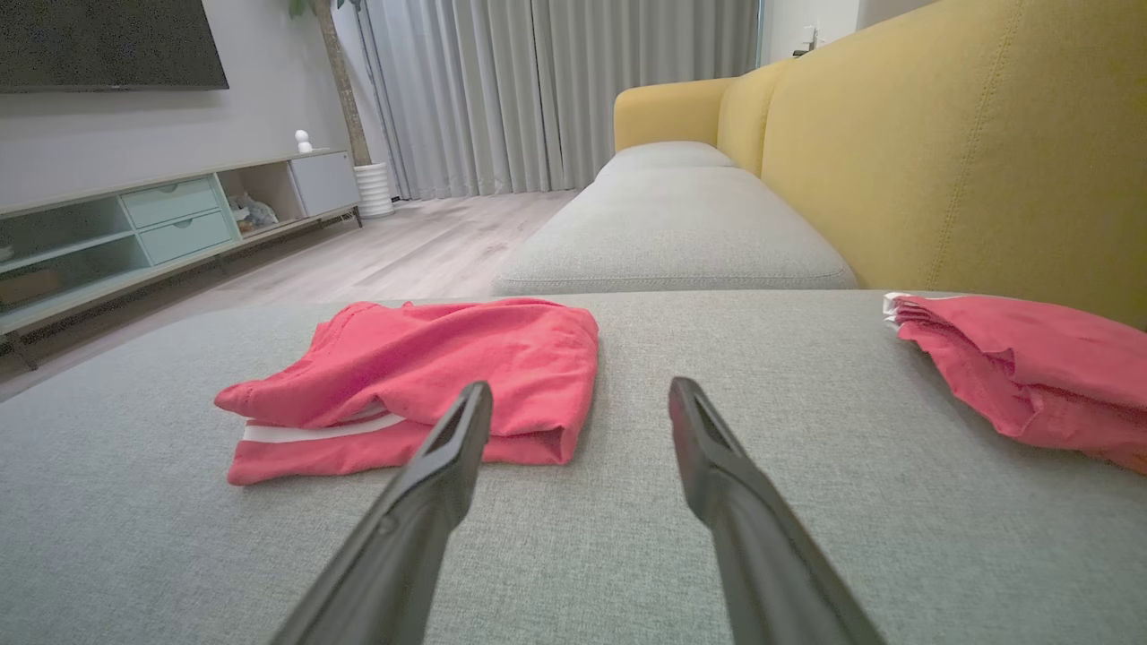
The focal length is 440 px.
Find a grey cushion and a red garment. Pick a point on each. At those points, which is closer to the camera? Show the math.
Grey cushion: pixel (978, 529), depth ≈ 18.4 cm
Red garment: pixel (383, 370), depth ≈ 26.5 cm
Comparison: 18.4 < 26.5
Closer: grey cushion
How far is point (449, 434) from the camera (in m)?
0.090
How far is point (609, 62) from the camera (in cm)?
321.4
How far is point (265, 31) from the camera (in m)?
2.567
